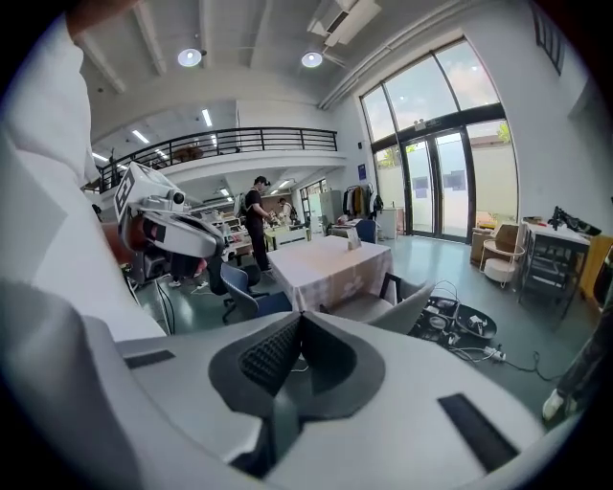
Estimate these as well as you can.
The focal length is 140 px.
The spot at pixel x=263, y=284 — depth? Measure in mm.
Approx. 2309 mm.
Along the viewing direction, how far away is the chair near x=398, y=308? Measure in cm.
Approx. 38.6 cm.
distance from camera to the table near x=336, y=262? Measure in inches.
Approx. 32.3 in.
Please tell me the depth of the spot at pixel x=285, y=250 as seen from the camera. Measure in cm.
Approx. 124.3 cm.
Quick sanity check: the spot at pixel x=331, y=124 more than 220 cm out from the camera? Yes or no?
Yes.
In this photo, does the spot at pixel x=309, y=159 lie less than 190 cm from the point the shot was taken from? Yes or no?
No.
